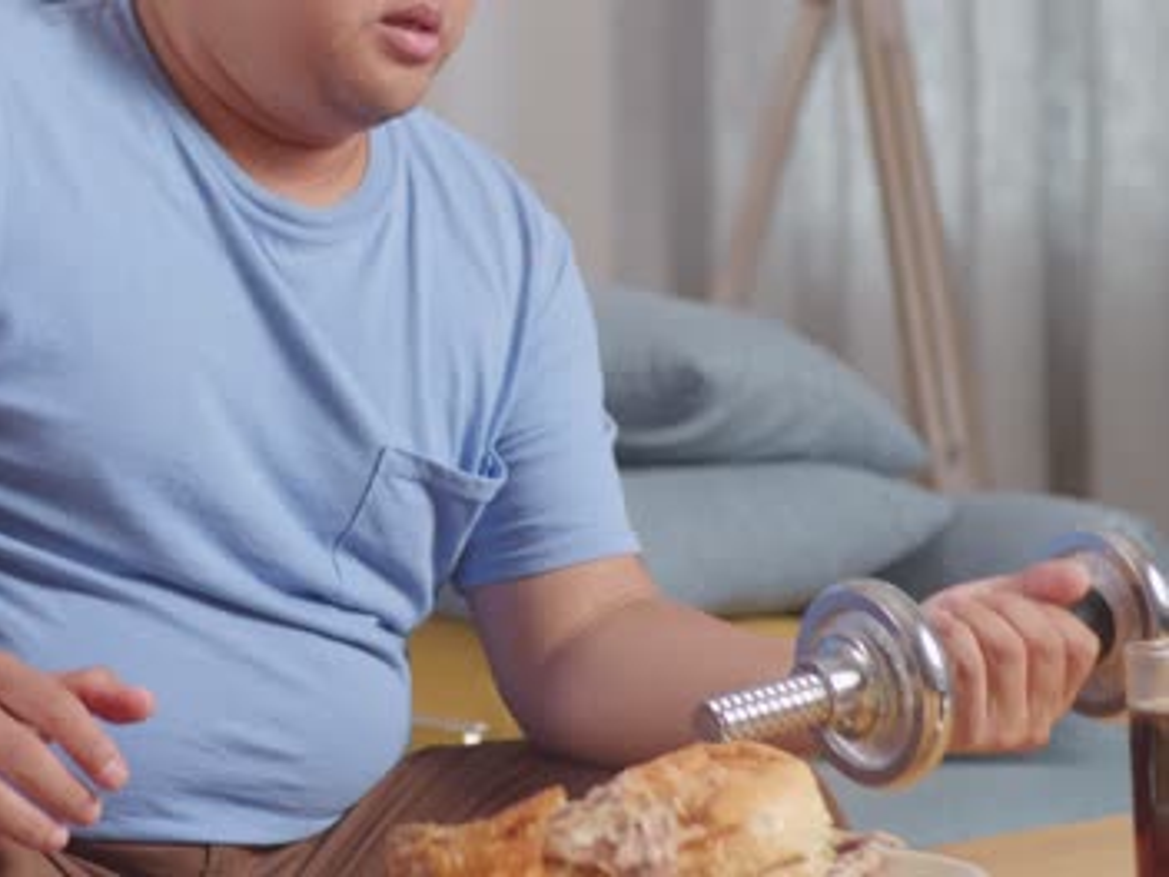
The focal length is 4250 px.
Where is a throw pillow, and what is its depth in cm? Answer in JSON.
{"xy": [735, 390], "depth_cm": 300.6}
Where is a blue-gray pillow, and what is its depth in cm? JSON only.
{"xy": [765, 529], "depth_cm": 294.2}
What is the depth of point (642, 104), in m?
4.115
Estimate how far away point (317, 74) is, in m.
1.971
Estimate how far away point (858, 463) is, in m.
3.141
